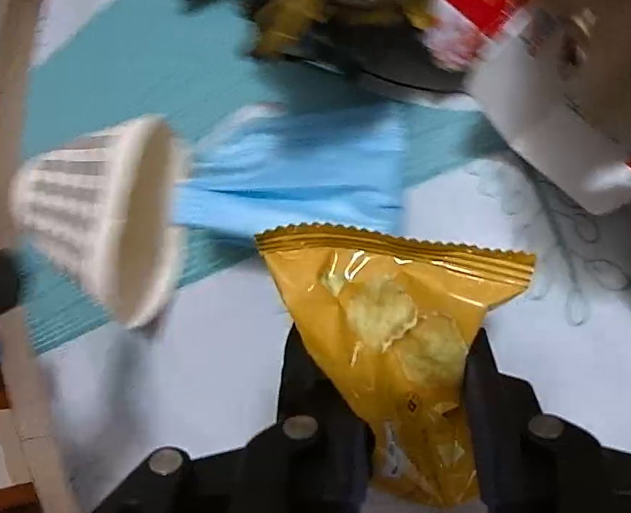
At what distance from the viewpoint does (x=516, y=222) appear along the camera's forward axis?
0.15 meters

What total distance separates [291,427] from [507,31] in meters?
0.13

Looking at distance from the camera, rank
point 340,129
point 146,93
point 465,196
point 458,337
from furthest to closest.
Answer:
point 146,93, point 340,129, point 465,196, point 458,337

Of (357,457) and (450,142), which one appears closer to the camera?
(357,457)

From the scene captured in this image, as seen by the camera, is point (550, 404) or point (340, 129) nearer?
point (550, 404)

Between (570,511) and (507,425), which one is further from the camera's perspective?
(507,425)

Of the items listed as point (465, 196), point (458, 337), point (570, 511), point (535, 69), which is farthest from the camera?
point (465, 196)

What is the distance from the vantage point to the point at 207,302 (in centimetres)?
19.3

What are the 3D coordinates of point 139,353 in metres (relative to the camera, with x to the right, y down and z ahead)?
(-0.089, 0.048, 0.208)

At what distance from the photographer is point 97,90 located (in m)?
0.25

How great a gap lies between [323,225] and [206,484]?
0.223 feet

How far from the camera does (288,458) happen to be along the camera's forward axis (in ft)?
0.25

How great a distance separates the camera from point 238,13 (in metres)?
0.21

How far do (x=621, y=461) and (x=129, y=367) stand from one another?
0.694 feet

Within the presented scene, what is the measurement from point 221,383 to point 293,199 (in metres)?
0.09

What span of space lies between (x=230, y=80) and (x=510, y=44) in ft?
0.43

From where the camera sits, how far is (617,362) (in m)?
0.13

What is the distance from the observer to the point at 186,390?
0.638ft

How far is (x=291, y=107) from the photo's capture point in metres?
0.19

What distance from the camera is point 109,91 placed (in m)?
0.24

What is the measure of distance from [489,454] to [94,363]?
217mm

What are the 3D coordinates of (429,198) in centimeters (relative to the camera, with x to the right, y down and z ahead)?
(4.1, -2.1, 16.0)

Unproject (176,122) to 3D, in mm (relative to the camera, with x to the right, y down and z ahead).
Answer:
(-74, -66, 214)
